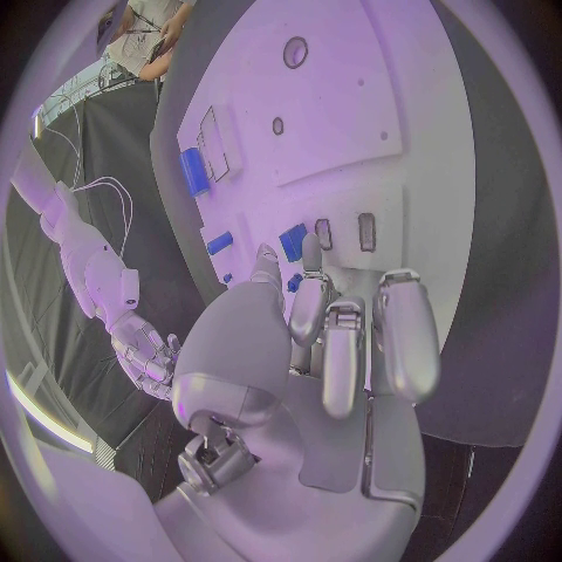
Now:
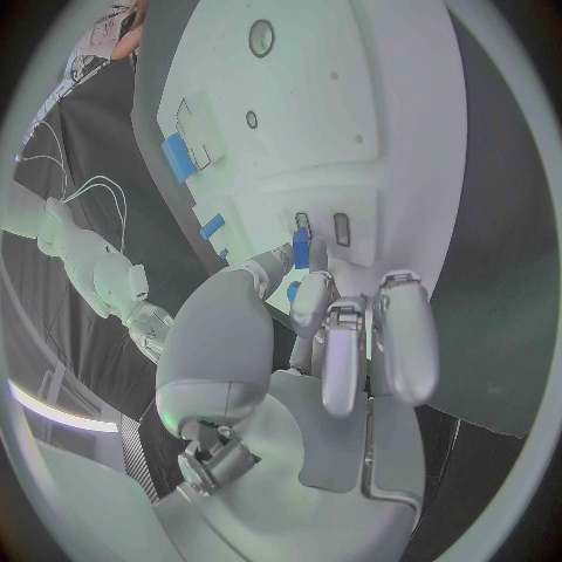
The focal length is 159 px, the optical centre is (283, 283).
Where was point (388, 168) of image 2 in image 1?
[410, 164]
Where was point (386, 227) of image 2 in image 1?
[411, 226]
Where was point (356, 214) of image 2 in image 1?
[382, 213]
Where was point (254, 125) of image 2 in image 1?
[280, 131]
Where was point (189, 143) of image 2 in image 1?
[207, 154]
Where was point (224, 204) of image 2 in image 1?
[235, 220]
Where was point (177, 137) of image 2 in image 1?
[196, 151]
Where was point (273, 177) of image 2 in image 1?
[293, 185]
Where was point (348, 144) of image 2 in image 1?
[373, 141]
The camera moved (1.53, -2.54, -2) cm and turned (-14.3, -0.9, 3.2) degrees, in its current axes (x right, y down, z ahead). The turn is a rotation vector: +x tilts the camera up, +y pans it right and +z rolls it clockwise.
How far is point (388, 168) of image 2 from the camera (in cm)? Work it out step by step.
Same point in image 1: (410, 164)
Lens distortion: too large to triangulate
Estimated depth ≈ 7.1 cm
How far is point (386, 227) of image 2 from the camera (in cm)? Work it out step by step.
Same point in image 1: (411, 226)
Lens distortion: too large to triangulate
Estimated depth ≈ 9.4 cm
